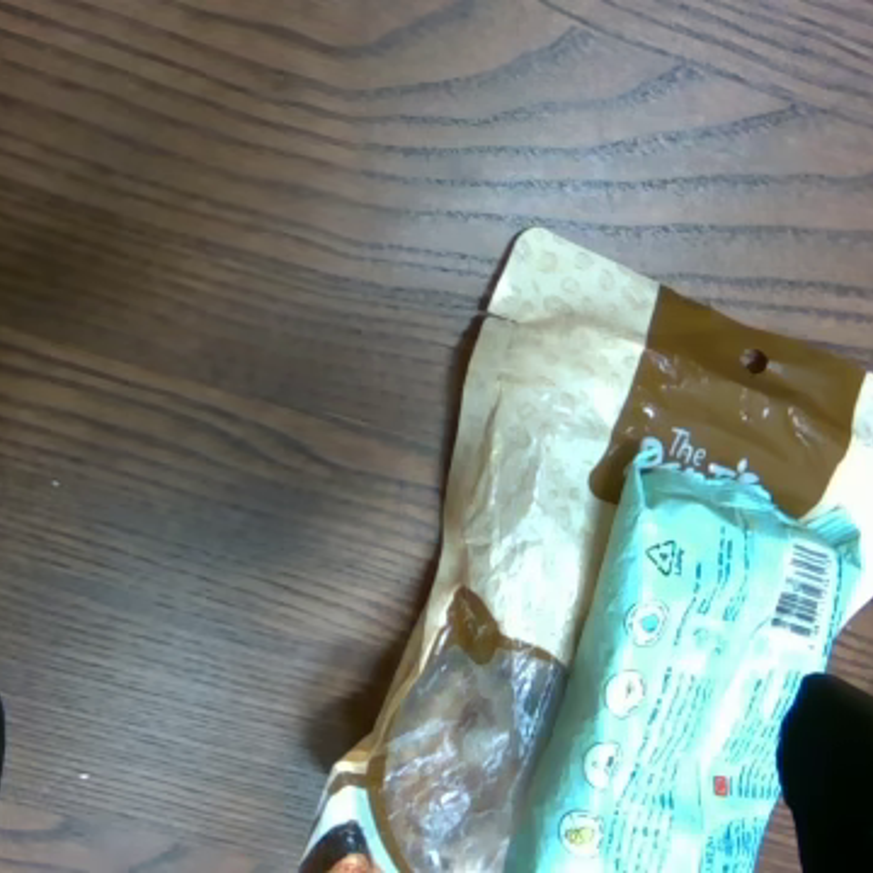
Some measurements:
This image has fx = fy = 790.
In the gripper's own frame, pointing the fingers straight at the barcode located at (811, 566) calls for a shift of 12.3 cm to the right and 5.3 cm down.
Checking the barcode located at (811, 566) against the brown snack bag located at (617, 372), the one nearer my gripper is the brown snack bag.
